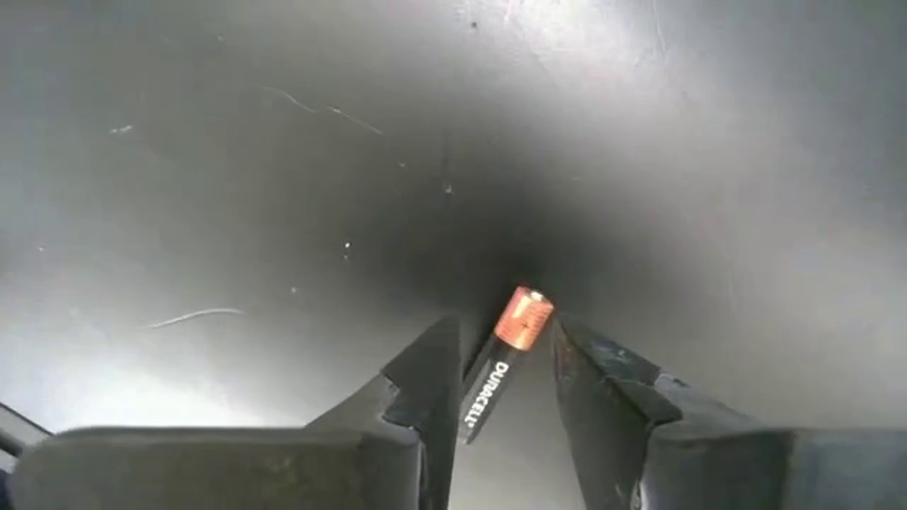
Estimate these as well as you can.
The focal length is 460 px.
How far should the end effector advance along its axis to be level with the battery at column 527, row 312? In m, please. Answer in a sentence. The remaining forward travel before the fingers are even with the battery at column 527, row 312 is 0.012 meters.
